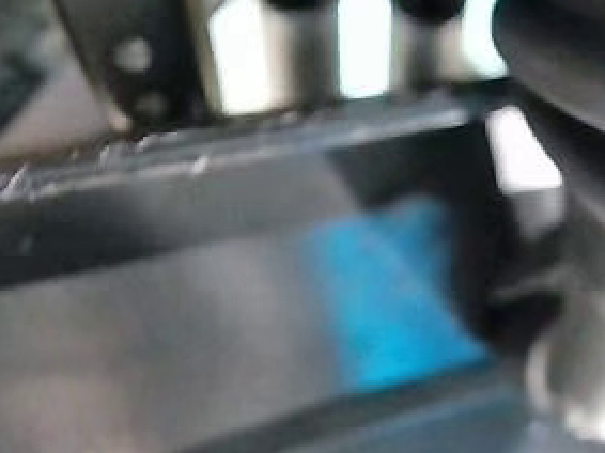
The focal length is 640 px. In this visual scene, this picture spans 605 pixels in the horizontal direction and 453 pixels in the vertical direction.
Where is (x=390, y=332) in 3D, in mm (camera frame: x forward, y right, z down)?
(102, 14, 17)

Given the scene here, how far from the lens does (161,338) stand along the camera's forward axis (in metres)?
0.097

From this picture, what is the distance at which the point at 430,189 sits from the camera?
0.100 metres

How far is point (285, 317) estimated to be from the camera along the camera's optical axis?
3.87 inches

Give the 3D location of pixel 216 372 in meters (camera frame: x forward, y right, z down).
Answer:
(0.100, -0.013, 0.023)

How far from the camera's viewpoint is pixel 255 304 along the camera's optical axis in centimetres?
9.7

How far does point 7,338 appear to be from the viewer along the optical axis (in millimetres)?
93

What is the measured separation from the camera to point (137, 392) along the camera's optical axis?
3.92 inches

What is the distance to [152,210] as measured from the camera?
0.288 feet

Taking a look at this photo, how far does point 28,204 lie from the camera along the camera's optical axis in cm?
8.3

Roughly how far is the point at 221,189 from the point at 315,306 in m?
0.024

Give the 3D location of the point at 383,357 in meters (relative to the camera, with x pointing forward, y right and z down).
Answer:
(0.104, 0.013, 0.022)

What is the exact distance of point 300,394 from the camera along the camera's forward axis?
4.06 inches
